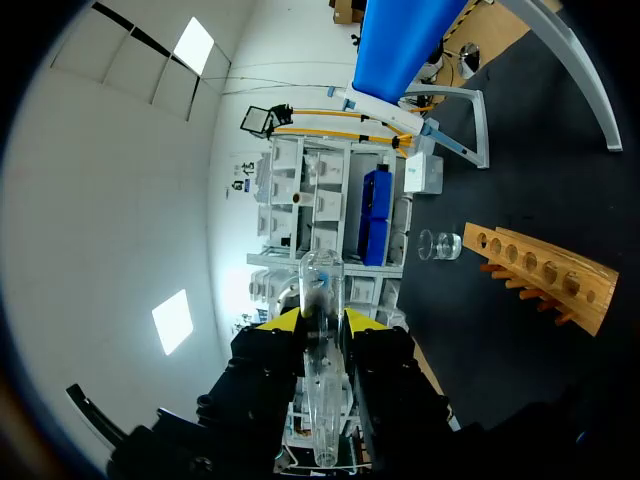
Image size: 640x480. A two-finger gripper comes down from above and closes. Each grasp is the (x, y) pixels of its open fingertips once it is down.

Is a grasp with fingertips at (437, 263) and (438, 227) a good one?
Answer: Yes

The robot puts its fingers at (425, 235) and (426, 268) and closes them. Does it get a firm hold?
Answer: No

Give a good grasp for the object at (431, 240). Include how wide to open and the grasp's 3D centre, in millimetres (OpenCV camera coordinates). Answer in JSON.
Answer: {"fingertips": [[434, 264], [437, 226]], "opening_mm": 84, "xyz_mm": [241, 24, 411]}

